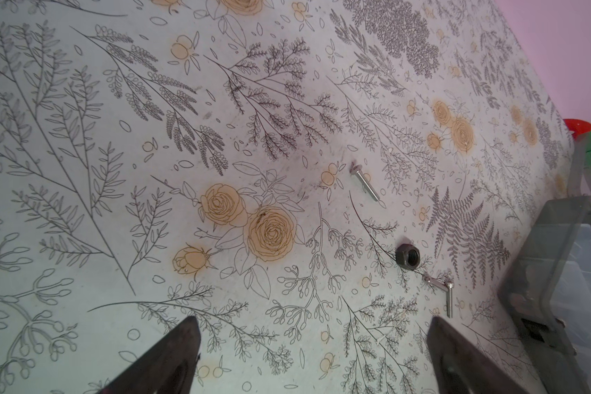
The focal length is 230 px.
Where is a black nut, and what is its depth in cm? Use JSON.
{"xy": [408, 258], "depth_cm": 22.9}
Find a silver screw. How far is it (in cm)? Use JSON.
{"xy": [355, 170], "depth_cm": 20.9}
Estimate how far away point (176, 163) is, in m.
0.16
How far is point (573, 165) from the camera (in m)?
0.38
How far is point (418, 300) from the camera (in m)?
0.23
